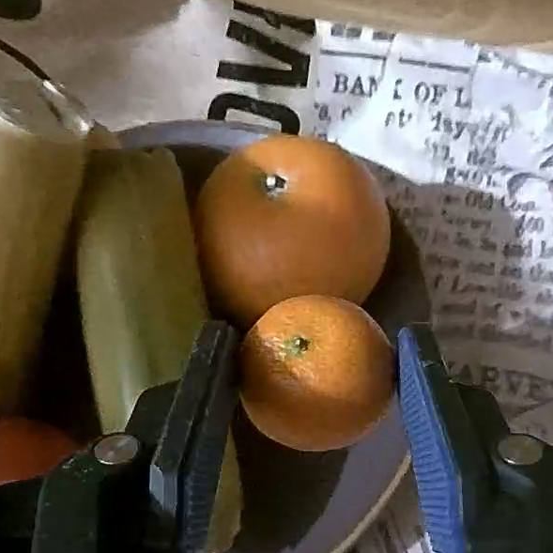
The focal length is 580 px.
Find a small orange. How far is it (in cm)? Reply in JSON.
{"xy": [316, 373], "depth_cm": 11.1}
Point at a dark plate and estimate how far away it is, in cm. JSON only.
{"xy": [329, 528], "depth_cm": 13.2}
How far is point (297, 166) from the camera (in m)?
0.171
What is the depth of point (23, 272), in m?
0.140
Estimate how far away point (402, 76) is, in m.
0.253
